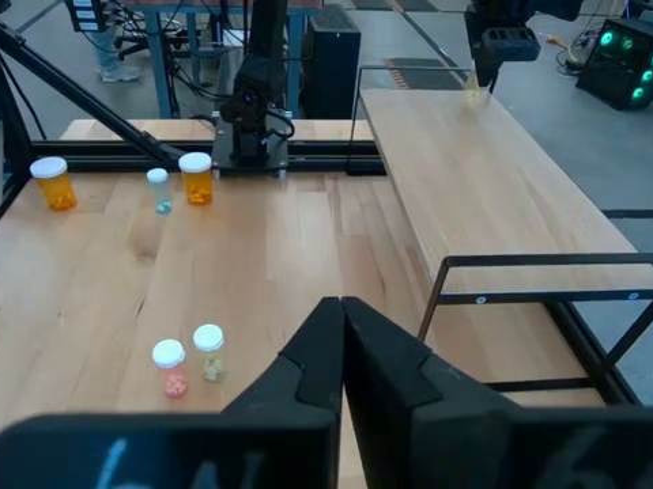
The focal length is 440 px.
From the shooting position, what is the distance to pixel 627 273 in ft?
1.242

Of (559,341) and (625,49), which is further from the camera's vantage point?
(625,49)

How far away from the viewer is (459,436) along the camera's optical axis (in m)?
0.050

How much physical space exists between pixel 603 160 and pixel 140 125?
2622 millimetres

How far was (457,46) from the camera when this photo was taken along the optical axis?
12.409 feet

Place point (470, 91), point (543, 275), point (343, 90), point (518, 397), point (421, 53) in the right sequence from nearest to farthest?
point (543, 275), point (518, 397), point (470, 91), point (343, 90), point (421, 53)

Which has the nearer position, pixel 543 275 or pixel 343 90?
pixel 543 275

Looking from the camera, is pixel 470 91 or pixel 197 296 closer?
pixel 197 296

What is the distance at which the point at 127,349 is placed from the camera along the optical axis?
1.488ft

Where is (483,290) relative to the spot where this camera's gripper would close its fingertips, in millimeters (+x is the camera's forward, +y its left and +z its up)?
(244, -118, -18)

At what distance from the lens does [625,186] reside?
7.723 feet

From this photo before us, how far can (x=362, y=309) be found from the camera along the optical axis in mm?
97

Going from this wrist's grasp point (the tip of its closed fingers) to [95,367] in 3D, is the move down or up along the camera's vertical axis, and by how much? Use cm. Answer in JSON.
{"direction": "down", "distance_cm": 10.7}

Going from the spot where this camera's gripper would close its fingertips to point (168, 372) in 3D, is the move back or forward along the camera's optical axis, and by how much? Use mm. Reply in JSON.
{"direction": "forward", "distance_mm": 284}

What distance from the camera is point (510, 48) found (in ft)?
1.608

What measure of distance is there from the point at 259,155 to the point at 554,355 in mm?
501

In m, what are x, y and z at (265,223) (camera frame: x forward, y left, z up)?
(0.629, 0.088, 0.030)

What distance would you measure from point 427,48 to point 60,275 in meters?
3.709

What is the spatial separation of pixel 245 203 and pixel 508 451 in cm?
64.3

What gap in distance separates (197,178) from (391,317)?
1.086ft

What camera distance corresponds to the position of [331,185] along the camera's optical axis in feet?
2.339

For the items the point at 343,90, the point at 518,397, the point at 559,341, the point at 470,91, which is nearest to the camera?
the point at 518,397

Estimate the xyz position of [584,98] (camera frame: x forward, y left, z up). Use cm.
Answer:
(329.8, -190.0, 108.1)

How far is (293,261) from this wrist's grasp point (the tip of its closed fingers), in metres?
0.467

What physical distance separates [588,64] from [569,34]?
768 mm

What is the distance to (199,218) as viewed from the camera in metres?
0.629

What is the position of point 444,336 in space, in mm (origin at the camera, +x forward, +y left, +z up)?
(500, -131, -103)
